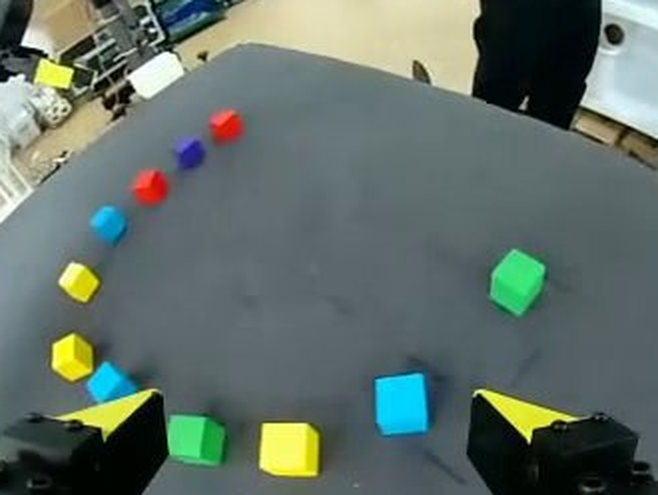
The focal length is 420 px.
[INFO] the point at [116, 90] or the point at [238, 6] farther away: the point at [238, 6]
[INFO] Euclidean distance the point at [258, 100] to the point at [116, 90]: 296 centimeters
[INFO] the point at [108, 120] distance from the point at [238, 6]: 195 centimeters
[INFO] the point at [341, 428]-to-point at [108, 120] depth gap: 247 centimeters
[INFO] lens-to-point at [435, 334] distance: 29 centimeters
[INFO] the point at [258, 100] distance to camera: 59 centimeters
